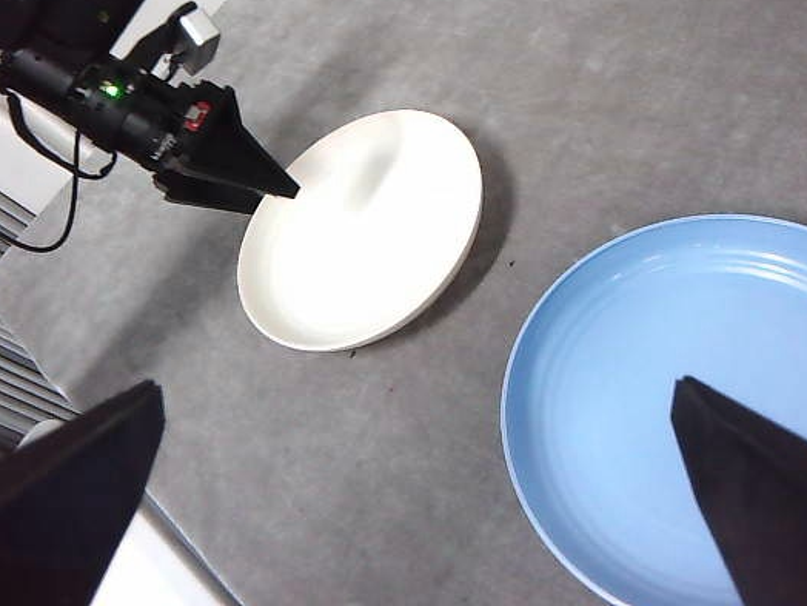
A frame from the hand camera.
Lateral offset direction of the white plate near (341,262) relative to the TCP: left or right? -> left
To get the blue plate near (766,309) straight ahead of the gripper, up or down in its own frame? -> down
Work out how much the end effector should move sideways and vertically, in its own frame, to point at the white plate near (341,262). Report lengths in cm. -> 5.5 left, 13.0 down
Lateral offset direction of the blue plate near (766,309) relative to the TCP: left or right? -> right
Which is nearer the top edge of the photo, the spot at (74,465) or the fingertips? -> the fingertips
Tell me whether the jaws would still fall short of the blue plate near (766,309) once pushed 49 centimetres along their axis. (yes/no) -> no
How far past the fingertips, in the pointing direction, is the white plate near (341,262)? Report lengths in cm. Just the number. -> 35.7
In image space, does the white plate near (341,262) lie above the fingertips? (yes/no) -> yes
